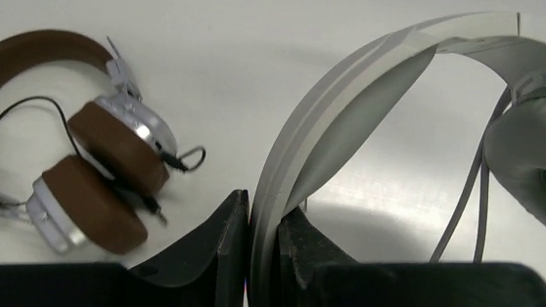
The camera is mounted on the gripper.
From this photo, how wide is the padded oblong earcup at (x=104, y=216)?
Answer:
Best guess: 31 millimetres.
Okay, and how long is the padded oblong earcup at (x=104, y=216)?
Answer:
It's 75 millimetres long.
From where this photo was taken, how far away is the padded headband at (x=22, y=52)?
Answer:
Roughly 313 millimetres from the viewpoint.
